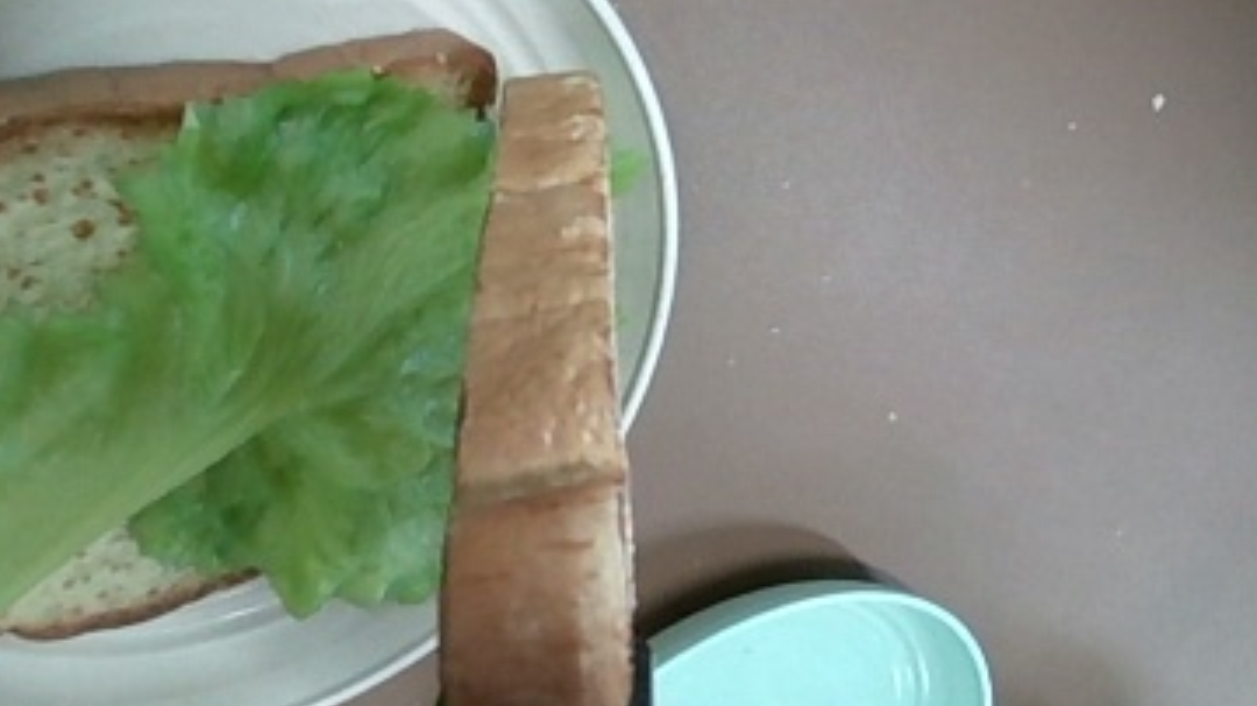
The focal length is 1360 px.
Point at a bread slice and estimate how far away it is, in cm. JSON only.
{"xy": [539, 595], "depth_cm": 13.2}
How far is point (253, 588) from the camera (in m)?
0.305
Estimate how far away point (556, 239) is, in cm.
17.8
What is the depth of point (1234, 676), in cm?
61.2
